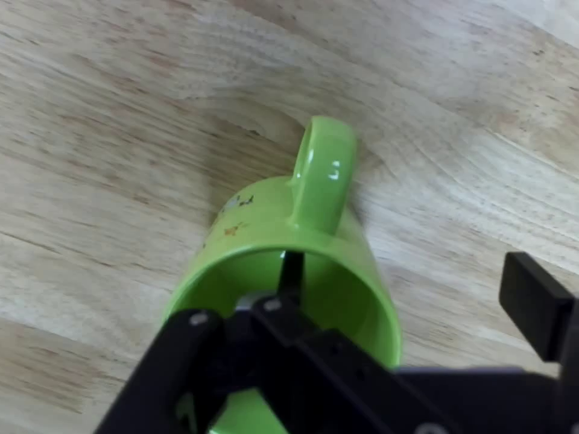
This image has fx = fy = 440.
Judging by eye, the table near x=540, y=151 is 22.3 centimeters from the camera.
In this image, the depth of the cup near x=263, y=217 is roughly 16.6 centimeters.
Looking at the surface at x=309, y=198 and the surface at x=117, y=291, the camera sits closer to the surface at x=309, y=198.
Between the table near x=540, y=151 and the cup near x=263, y=217, the distance is 15.6 centimeters.
